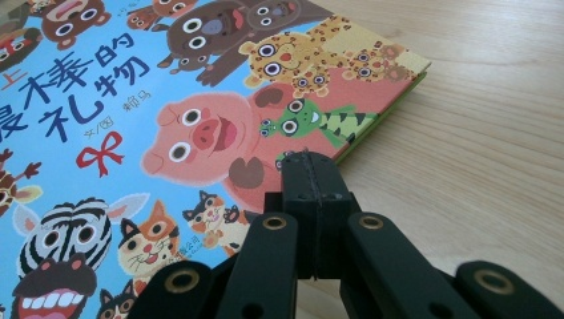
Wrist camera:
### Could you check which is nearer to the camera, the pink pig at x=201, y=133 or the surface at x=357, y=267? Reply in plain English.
Of the pink pig at x=201, y=133 and the surface at x=357, y=267, the shallower in depth is the surface at x=357, y=267.

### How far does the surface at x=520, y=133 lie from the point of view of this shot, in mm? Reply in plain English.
The surface at x=520, y=133 sits 124 mm from the camera.

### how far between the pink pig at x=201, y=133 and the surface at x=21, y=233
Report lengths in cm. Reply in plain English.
The pink pig at x=201, y=133 and the surface at x=21, y=233 are 8.6 cm apart.

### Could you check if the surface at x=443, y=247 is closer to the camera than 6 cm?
No.

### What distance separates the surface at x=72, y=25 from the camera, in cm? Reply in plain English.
In camera coordinates, the surface at x=72, y=25 has a depth of 18.8 cm.

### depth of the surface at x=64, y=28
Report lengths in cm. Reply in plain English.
Measured from the camera, the surface at x=64, y=28 is 18.8 cm away.

